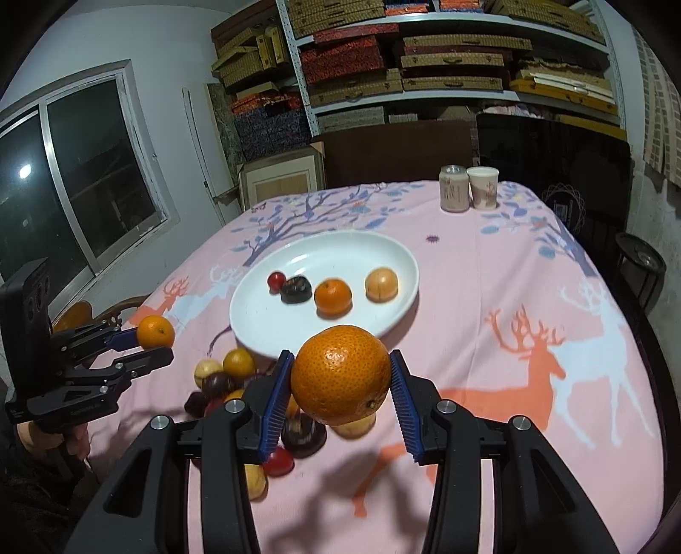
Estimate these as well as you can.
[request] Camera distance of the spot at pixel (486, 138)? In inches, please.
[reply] About 38.1 inches.
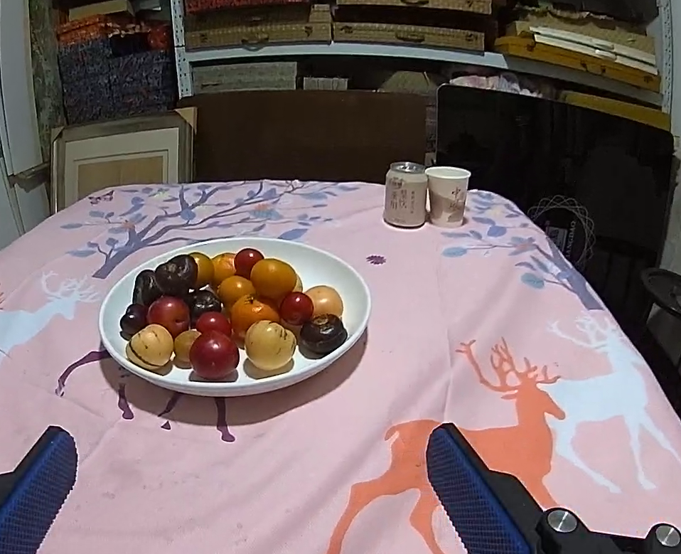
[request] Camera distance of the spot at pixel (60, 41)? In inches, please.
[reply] About 55.8 inches.
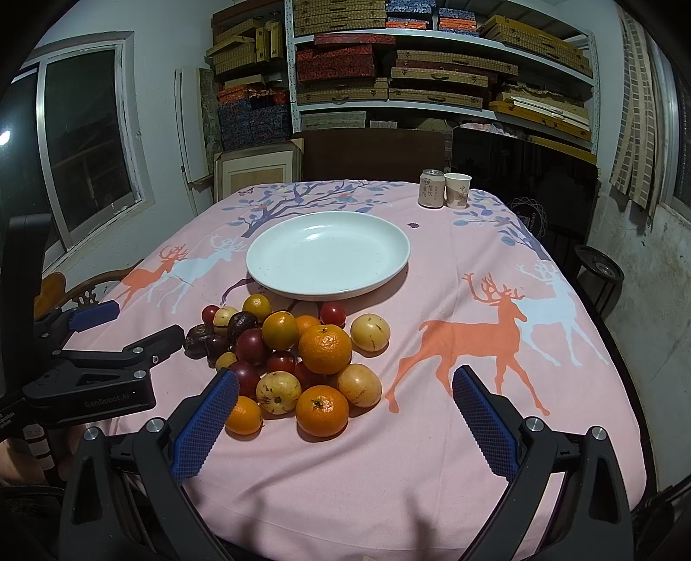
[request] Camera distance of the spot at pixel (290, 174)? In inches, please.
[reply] About 57.2 inches.
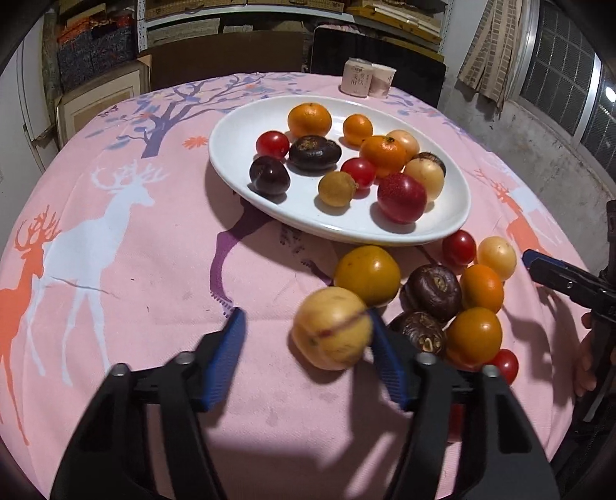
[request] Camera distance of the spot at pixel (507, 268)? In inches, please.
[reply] About 5.6 inches.
